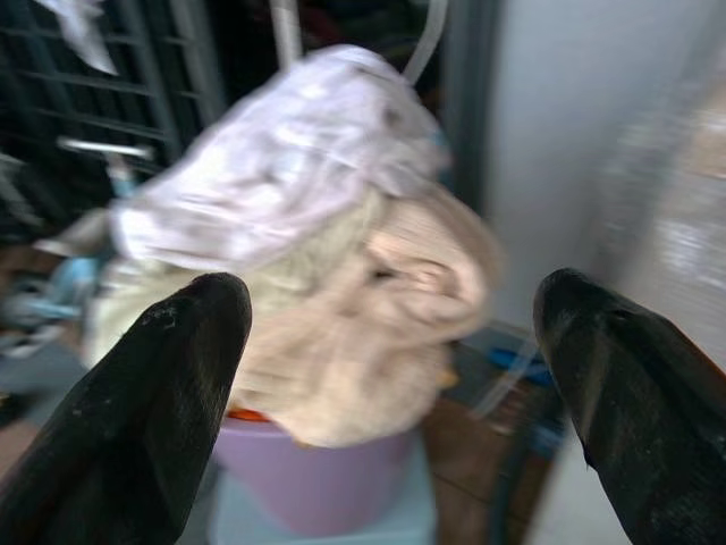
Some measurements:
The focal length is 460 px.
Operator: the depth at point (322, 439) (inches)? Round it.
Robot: 13
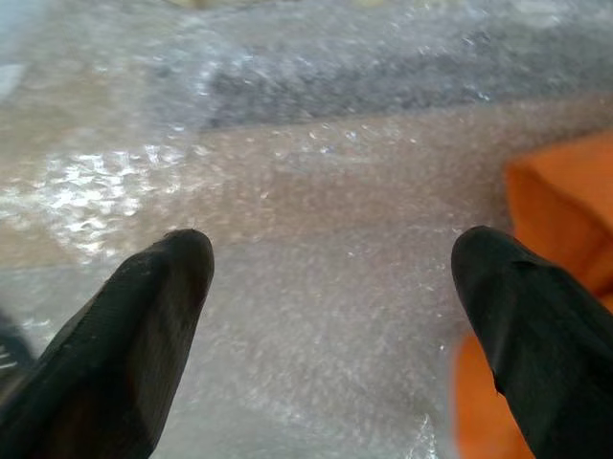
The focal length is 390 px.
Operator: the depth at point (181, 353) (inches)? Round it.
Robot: 3
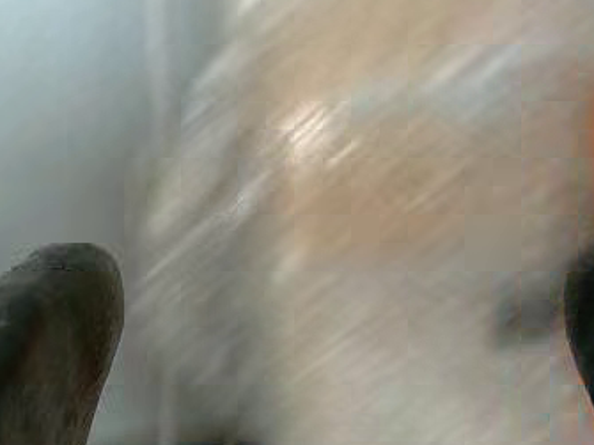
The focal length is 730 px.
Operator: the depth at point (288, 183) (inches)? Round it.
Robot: 7
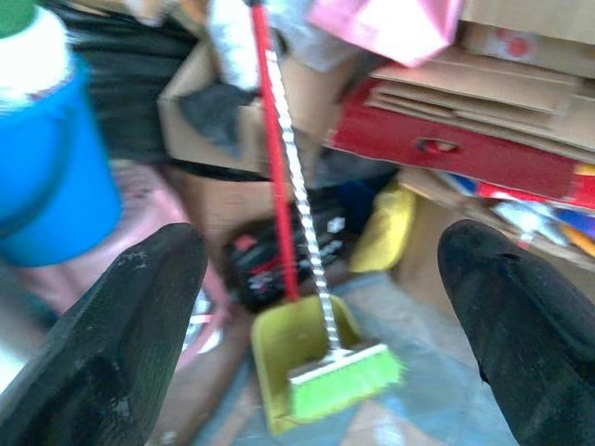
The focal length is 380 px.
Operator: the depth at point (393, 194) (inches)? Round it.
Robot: 35
